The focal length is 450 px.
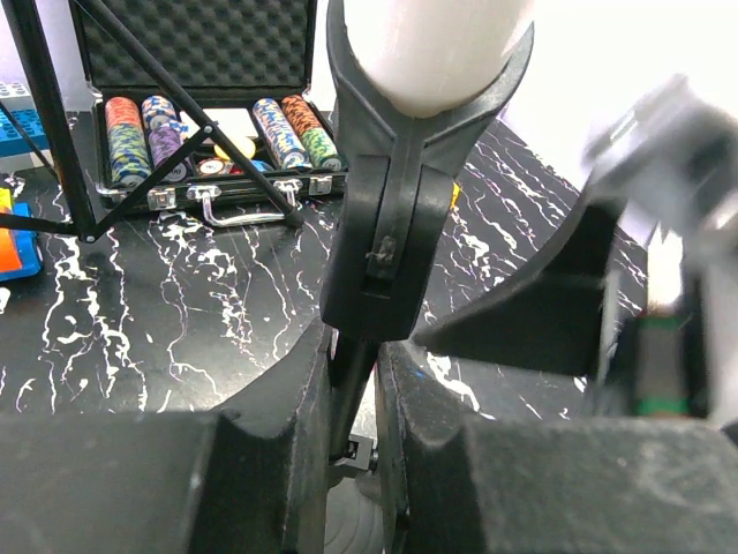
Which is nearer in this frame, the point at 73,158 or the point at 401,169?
the point at 401,169

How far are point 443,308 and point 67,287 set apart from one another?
36.3cm

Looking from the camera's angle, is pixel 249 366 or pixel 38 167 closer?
pixel 249 366

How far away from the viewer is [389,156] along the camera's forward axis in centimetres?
8.9

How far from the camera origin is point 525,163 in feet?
2.47

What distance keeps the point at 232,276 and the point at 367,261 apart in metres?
0.39

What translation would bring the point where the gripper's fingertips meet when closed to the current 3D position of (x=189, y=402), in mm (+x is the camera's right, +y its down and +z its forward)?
(-133, 78, 206)

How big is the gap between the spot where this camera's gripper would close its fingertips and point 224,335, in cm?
28.5

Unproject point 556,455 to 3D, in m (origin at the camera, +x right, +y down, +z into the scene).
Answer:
(0.014, 0.012, 0.032)

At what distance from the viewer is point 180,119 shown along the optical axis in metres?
0.60

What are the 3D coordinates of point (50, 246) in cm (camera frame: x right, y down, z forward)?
(-30.4, -3.4, 43.8)

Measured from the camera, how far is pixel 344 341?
115mm

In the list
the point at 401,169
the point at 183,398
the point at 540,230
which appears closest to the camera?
the point at 401,169

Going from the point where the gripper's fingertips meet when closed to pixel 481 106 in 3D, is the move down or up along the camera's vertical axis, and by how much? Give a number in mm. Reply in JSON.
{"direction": "up", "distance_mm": 54}

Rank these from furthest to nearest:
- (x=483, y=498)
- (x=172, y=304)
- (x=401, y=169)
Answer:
1. (x=172, y=304)
2. (x=401, y=169)
3. (x=483, y=498)

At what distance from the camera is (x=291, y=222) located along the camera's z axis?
1.702 ft

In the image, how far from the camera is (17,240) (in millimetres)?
394

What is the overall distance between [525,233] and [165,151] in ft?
1.51

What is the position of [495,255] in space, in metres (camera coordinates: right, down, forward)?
(0.167, -0.031, 0.560)

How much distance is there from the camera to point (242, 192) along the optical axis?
51.8 cm

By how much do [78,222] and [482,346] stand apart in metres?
0.39

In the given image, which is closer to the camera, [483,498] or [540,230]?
[483,498]

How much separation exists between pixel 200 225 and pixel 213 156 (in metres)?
0.12

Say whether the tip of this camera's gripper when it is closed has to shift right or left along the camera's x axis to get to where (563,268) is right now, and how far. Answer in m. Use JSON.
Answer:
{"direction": "right", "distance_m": 0.073}

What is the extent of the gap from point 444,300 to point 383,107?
41.1 centimetres

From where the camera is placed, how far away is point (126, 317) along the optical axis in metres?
0.40

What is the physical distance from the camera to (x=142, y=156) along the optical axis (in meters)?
0.50
